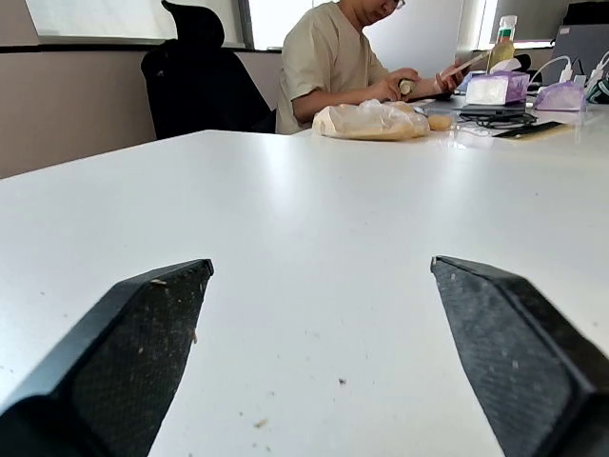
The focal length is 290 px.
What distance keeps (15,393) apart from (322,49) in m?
0.988

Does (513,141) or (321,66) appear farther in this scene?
(321,66)

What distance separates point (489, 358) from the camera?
68 mm

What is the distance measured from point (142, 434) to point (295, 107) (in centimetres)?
93.7

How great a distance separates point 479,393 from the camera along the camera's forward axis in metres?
0.071

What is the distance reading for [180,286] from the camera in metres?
0.081

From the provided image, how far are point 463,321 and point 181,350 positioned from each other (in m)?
0.078

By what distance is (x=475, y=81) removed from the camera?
2.148ft

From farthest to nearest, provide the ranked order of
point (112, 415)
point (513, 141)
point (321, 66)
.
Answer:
1. point (321, 66)
2. point (513, 141)
3. point (112, 415)

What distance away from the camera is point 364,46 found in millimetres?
944

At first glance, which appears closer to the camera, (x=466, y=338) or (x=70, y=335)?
(x=70, y=335)

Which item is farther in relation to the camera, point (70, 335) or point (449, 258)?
point (449, 258)

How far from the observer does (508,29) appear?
2.251 ft

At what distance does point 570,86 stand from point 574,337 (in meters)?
0.867

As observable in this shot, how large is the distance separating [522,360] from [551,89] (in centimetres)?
88.3

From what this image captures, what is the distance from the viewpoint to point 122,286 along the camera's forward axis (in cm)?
6.9

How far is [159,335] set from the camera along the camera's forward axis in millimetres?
69

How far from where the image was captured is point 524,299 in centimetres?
6.2

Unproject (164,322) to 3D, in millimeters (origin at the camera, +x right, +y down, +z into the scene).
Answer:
(-37, 19, 72)

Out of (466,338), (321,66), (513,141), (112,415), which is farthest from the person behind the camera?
(321,66)

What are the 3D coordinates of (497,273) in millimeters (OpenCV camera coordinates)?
(45, 7, 72)

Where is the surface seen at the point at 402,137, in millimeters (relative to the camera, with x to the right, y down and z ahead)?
(143, -177, 467)

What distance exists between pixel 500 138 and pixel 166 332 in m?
0.511
